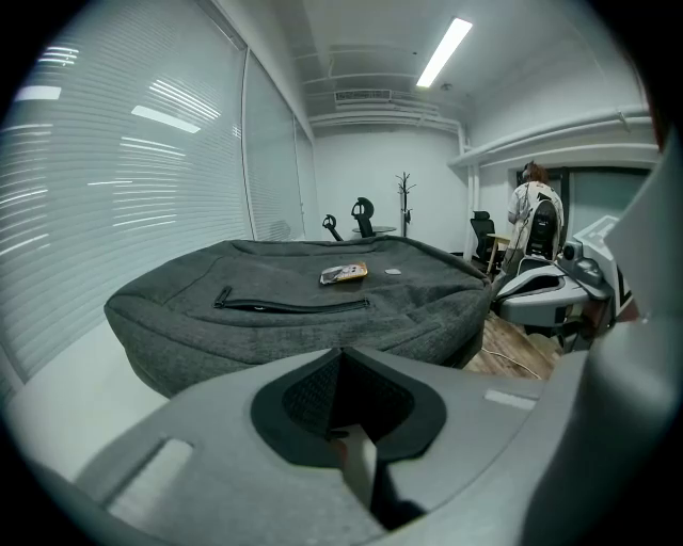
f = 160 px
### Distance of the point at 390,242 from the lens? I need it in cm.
33.3 cm

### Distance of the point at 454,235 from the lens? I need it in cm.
297.9 cm

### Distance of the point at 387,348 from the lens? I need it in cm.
10.6 cm

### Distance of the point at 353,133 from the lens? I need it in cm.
251.3 cm

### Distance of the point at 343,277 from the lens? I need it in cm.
23.1 cm

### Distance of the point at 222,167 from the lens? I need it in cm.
59.7 cm

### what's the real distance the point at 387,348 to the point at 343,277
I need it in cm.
13.5 cm

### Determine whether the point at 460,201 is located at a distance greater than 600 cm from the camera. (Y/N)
N

